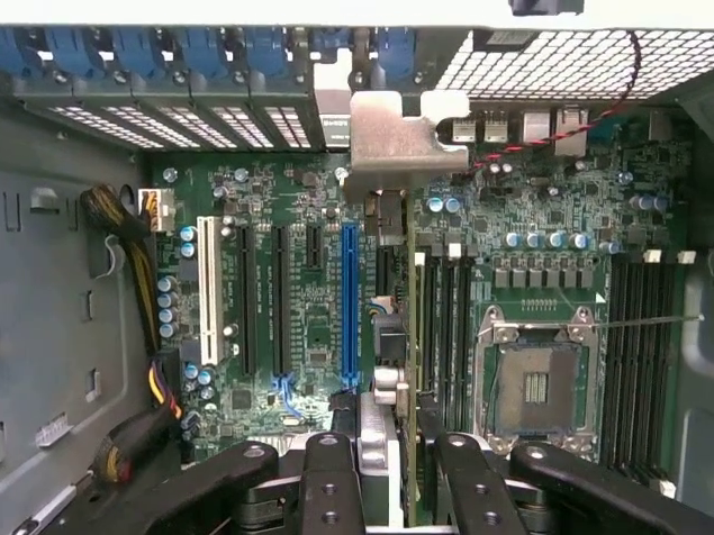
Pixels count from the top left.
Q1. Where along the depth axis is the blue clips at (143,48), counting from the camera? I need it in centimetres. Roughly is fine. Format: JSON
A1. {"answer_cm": 14}

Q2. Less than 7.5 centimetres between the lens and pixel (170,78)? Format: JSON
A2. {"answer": false}

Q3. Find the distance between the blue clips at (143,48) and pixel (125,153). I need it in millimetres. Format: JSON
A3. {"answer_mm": 121}

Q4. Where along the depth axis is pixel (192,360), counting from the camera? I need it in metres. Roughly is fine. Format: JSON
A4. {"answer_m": 0.26}

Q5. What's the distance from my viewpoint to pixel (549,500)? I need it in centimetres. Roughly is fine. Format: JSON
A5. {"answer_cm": 9}

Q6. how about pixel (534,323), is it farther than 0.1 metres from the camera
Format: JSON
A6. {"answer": true}

